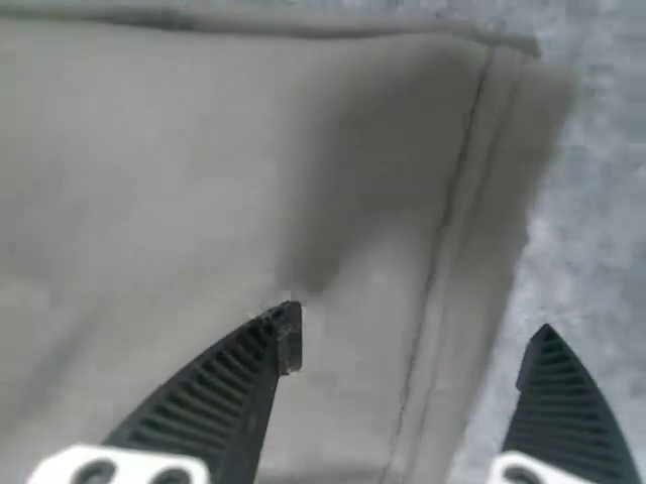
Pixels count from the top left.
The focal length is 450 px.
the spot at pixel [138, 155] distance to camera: 5.1in.
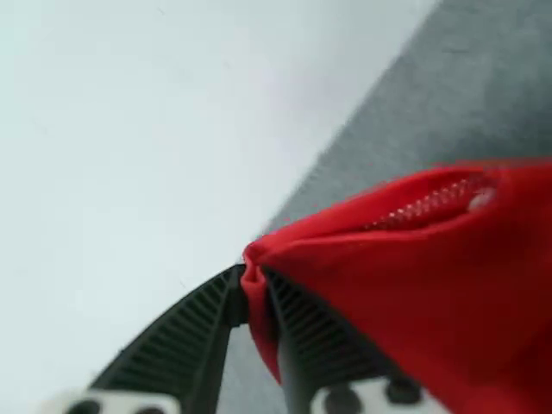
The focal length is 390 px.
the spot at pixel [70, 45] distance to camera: 9.8in.
